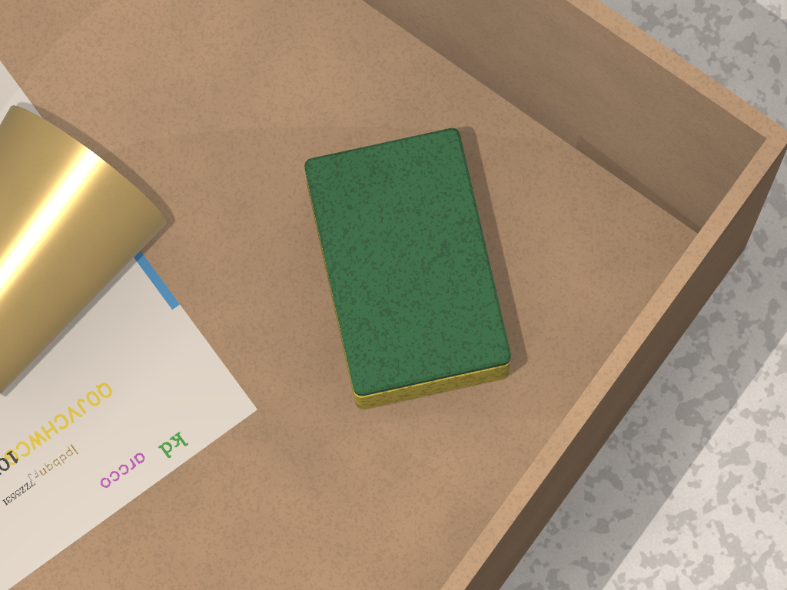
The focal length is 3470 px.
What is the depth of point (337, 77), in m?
1.264
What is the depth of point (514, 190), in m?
1.255
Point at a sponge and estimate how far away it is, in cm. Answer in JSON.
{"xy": [408, 268], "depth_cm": 121.4}
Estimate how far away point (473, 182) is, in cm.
125.6
